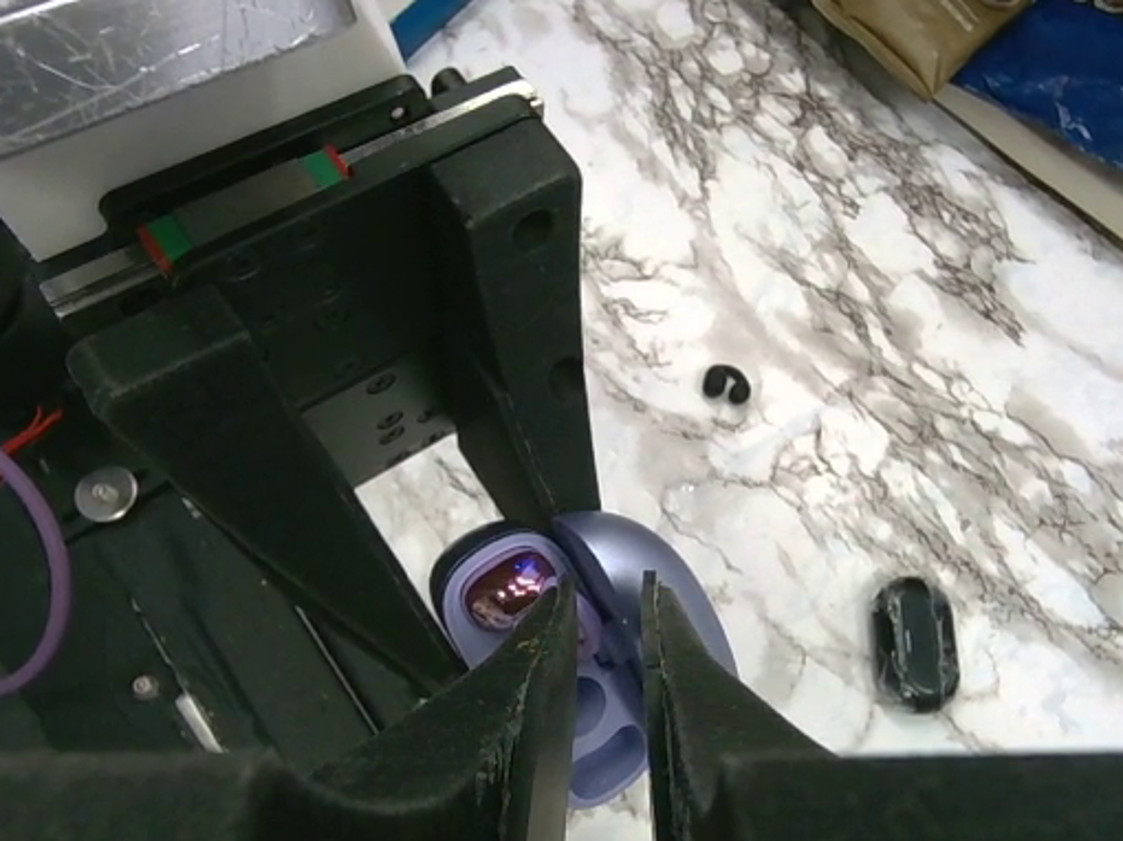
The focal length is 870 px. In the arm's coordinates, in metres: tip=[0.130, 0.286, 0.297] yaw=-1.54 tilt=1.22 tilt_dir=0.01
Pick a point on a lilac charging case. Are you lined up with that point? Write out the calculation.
Lilac charging case: at (604, 553)
Where the gripper would land, going straight down: (606, 624)
Offset right in the picture ≈ -0.001 m
Offset up in the picture ≈ 0.011 m
Picture right, in the arm's axes = (cos(yaw), sin(yaw)) = (cos(-1.54), sin(-1.54)) = (0.031, -1.000)
Picture up, in the arm's axes = (-sin(yaw), cos(yaw)) = (1.000, 0.031)
Move = offset right × picture right + offset up × picture up = -0.001 × (0.031, -1.000) + 0.011 × (1.000, 0.031) = (0.011, 0.001) m
Target = tip + move = (0.130, 0.286) + (0.011, 0.001) = (0.141, 0.287) m
Distance to move = √(0.011² + 0.001²) = 0.011 m
Lined up (within 0.02 m)? 0.011 < 0.02, so yes
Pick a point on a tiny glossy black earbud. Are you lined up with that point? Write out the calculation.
Tiny glossy black earbud: at (721, 377)
Where the gripper would land, going straight down: (606, 624)
Offset right in the picture ≈ 0.063 m
Offset up in the picture ≈ 0.186 m
Picture right, in the arm's axes = (cos(yaw), sin(yaw)) = (cos(-1.54), sin(-1.54)) = (0.031, -1.000)
Picture up, in the arm's axes = (-sin(yaw), cos(yaw)) = (1.000, 0.031)
Move = offset right × picture right + offset up × picture up = 0.063 × (0.031, -1.000) + 0.186 × (1.000, 0.031) = (0.188, -0.057) m
Target = tip + move = (0.130, 0.286) + (0.188, -0.057) = (0.318, 0.229) m
Distance to move = √(0.188² + (-0.057)²) = 0.196 m
Lined up (within 0.02 m)? 0.196 ≥ 0.02, so no
